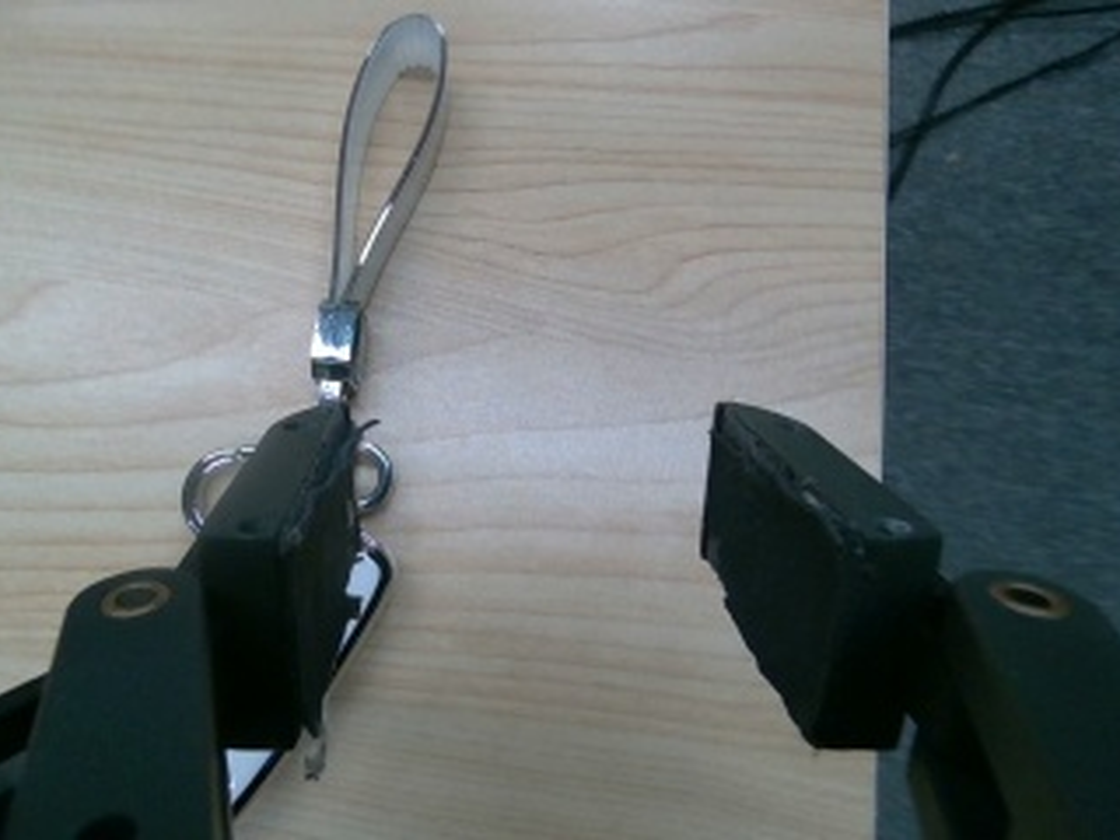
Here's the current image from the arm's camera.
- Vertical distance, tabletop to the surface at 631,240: 0 cm.
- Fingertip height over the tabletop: 6 cm.
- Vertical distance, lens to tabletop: 17 cm.
